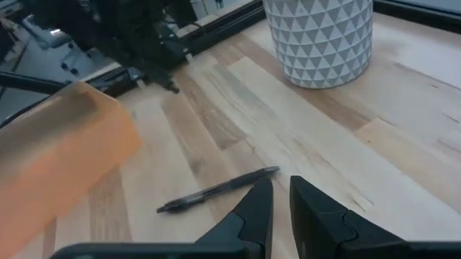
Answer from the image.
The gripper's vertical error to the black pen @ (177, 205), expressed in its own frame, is 11.5 cm down.
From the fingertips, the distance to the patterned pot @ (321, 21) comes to 25.0 cm.
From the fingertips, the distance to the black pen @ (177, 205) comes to 21.4 cm.
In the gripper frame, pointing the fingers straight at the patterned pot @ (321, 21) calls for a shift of 6.3 cm to the right and 7.2 cm up.
